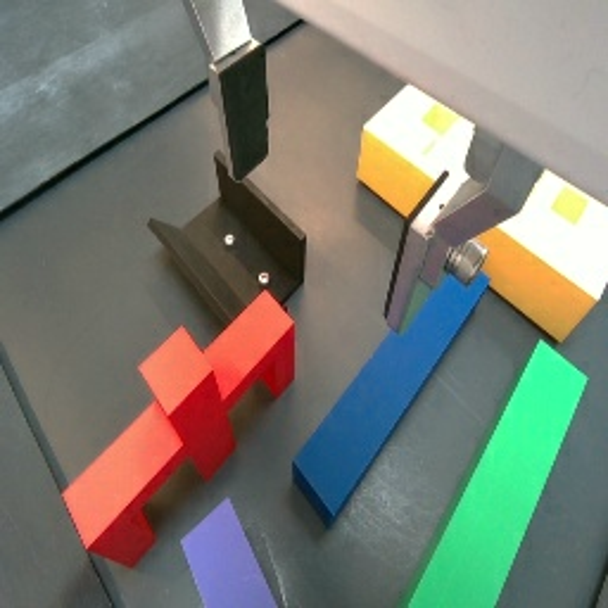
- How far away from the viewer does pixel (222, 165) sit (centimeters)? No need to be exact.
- 36 centimeters
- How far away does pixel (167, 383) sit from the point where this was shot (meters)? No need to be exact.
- 0.20 meters
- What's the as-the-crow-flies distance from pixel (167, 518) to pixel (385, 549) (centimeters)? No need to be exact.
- 16 centimeters
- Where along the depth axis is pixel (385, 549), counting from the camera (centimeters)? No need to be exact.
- 26 centimeters
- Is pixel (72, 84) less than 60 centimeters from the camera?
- yes
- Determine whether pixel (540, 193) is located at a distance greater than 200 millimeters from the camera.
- yes
